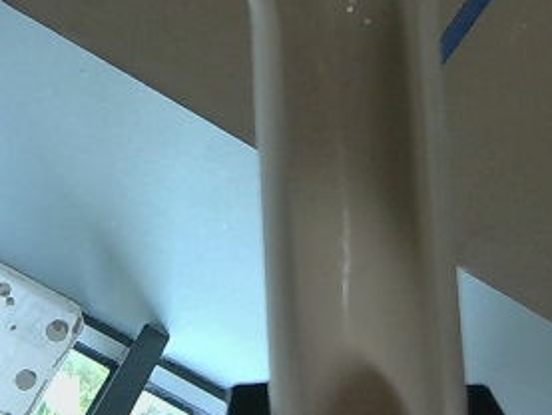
the spot at pixel (64,168) distance to camera: 1777 mm.
more distant: the spot at pixel (525,284) or the spot at pixel (78,178): The spot at pixel (78,178).
depth at the spot at pixel (525,54): 459 mm.
deeper of the spot at pixel (487,206) and the spot at pixel (200,194): The spot at pixel (200,194).
the spot at pixel (200,194) / the spot at pixel (525,284) distance: 1185 mm.
the spot at pixel (399,362) camera range: 137 mm.
dist the spot at pixel (399,362) to the spot at pixel (78,178): 1696 mm.
